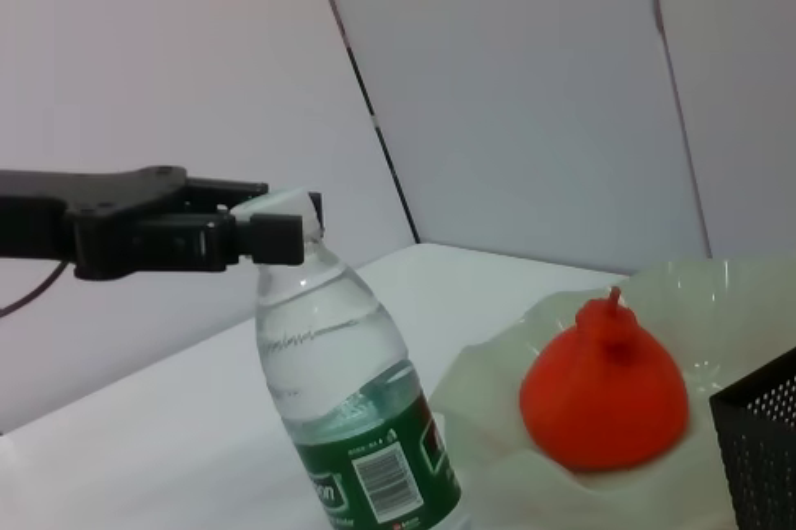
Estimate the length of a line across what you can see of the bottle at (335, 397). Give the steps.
Actual size ≈ 5.9 cm
Edge pixels: (282, 419), (413, 366)
Size in the image = √((413 − 282)² + (419 − 366)²) = 141 px
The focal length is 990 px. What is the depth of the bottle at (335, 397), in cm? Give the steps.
Depth = focal length × actual size ÷ size in the image = 990 × 5.9 ÷ 141 = 41.4 cm
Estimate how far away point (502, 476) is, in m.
0.457
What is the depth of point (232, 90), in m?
0.848
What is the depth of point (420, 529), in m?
0.433
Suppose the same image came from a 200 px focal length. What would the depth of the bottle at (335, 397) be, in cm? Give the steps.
Depth = focal length × actual size ÷ size in the image = 200 × 5.9 ÷ 141 = 8.4 cm
